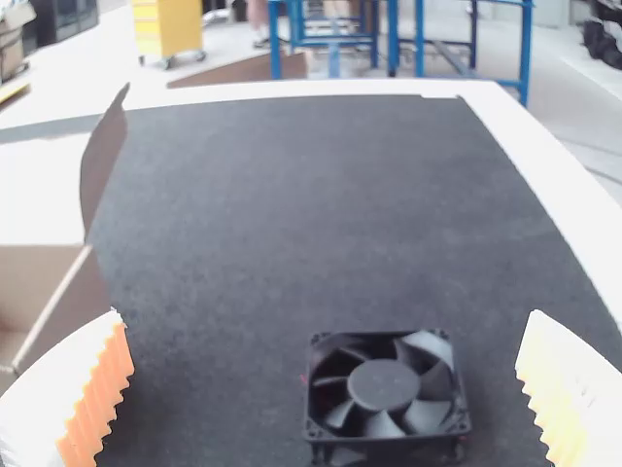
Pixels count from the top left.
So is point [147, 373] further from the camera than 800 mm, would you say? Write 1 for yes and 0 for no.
0
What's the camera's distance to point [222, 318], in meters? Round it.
0.42 m from the camera.
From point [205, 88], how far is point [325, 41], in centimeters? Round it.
Straight line: 336 cm.
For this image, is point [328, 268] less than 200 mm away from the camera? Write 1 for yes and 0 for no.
0
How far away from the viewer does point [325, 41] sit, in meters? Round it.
Point [325, 41] sits about 4.12 m away.
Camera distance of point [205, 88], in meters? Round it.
Approximately 1.06 m.
